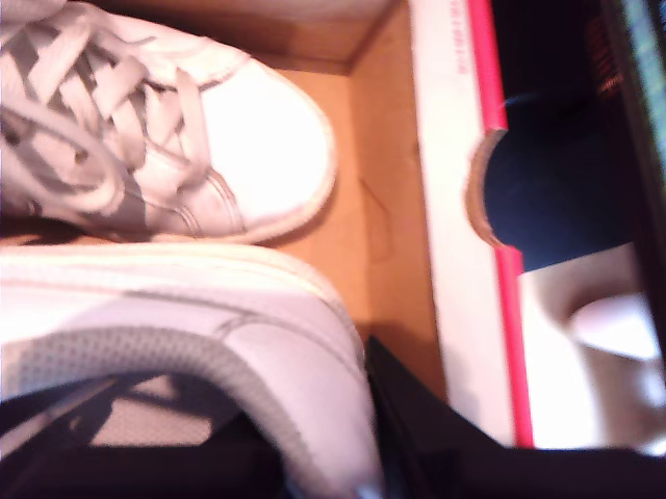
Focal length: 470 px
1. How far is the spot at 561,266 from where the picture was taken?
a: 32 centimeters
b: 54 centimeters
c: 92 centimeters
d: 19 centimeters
a
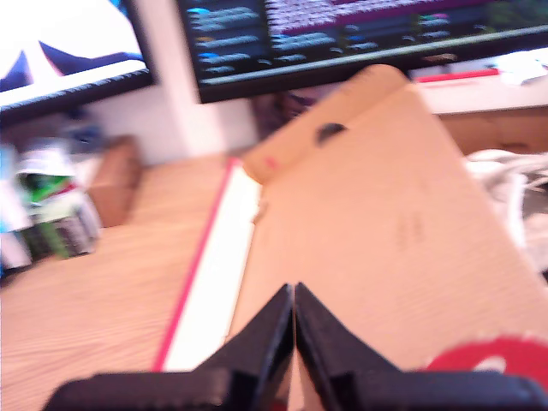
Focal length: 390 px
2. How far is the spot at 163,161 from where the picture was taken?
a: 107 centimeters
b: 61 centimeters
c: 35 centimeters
b
